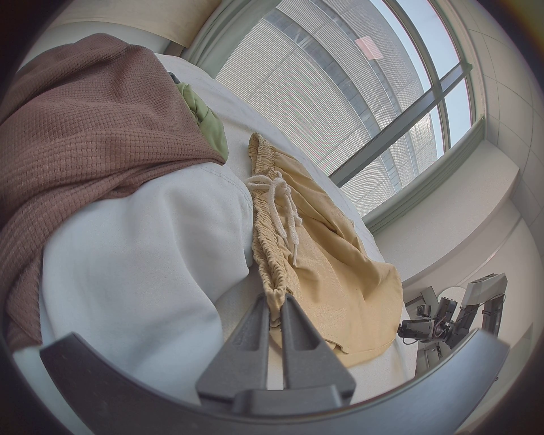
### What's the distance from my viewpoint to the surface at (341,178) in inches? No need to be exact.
53 inches

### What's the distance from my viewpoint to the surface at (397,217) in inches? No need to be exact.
62 inches

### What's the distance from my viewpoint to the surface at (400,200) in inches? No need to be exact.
56 inches

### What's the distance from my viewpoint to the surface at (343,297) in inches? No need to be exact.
7 inches

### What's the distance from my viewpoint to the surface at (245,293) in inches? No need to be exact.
4 inches

